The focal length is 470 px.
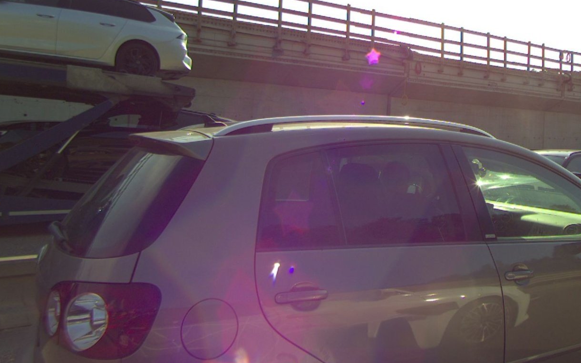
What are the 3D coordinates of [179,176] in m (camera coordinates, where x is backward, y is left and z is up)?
(-1.64, 0.37, 0.02)

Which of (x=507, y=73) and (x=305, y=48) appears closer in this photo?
(x=305, y=48)

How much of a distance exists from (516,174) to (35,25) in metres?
7.55

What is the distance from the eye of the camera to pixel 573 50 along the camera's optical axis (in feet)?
74.0

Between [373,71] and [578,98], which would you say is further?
[578,98]

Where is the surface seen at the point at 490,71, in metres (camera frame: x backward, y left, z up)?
(-20.18, -9.08, 4.80)

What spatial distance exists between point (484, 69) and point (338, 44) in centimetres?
748

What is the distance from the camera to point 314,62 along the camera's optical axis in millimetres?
16479

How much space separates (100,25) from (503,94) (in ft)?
61.4

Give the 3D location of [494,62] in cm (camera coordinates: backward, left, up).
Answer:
(-2031, -936, 518)

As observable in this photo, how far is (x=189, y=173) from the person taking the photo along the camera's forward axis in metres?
1.53

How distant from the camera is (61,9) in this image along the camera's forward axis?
7629 mm

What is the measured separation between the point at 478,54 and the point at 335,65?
7397mm

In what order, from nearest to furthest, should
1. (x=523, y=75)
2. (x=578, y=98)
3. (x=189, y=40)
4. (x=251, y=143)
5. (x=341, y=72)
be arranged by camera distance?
(x=251, y=143) < (x=189, y=40) < (x=341, y=72) < (x=523, y=75) < (x=578, y=98)

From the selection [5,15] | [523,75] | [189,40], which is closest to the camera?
[5,15]

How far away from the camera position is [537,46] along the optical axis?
69.7ft

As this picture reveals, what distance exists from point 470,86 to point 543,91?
16.0ft

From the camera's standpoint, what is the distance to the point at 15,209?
7.30m

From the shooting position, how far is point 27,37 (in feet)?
24.5

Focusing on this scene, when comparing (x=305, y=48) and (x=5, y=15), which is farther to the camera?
(x=305, y=48)

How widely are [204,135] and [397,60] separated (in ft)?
57.5

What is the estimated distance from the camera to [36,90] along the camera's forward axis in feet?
30.6

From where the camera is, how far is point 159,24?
829 centimetres
